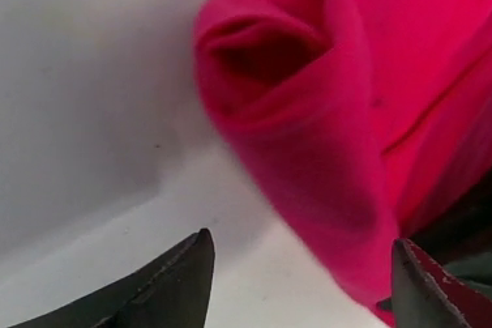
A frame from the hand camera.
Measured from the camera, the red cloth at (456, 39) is 223 millimetres away.
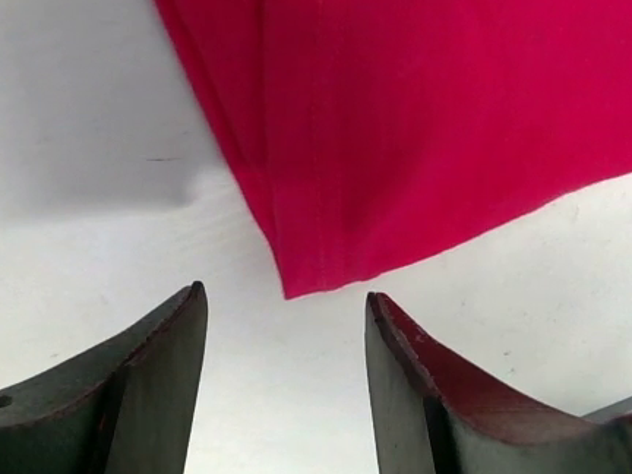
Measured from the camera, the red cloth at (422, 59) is 157 millimetres away.
